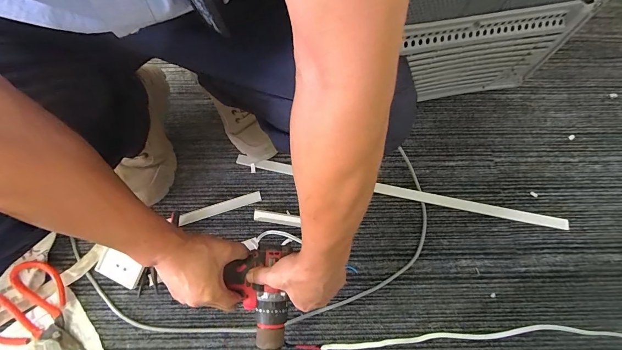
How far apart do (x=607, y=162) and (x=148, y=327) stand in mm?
1001

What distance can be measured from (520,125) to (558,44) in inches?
7.53

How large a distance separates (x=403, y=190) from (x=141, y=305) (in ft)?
1.77

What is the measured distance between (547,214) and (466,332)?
0.968 feet

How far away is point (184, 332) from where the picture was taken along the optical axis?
53.7cm

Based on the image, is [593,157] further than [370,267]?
Yes

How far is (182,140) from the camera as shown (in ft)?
2.21

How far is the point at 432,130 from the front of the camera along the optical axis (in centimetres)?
68.5

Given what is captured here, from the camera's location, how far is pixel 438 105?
2.300 feet

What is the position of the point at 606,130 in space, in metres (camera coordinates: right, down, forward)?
(0.692, -0.105, 0.720)

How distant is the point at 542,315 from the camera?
22.17 inches

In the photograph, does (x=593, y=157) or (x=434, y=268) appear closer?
(x=434, y=268)

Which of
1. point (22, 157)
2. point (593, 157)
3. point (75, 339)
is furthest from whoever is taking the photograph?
point (593, 157)

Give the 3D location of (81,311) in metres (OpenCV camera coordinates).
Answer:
(-0.407, 0.242, 0.544)

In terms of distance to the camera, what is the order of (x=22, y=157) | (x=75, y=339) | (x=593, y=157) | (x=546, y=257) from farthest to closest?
(x=593, y=157), (x=546, y=257), (x=75, y=339), (x=22, y=157)

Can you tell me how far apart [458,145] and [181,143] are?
60.5cm

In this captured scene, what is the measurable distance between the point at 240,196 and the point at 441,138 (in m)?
0.45

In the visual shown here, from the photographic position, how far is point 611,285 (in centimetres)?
59.0

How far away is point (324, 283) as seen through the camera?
373 millimetres

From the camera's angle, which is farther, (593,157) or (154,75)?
(593,157)

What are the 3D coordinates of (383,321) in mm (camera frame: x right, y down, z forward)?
(130, 260, 547)

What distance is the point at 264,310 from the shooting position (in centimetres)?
44.0

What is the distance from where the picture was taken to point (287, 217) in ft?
1.98
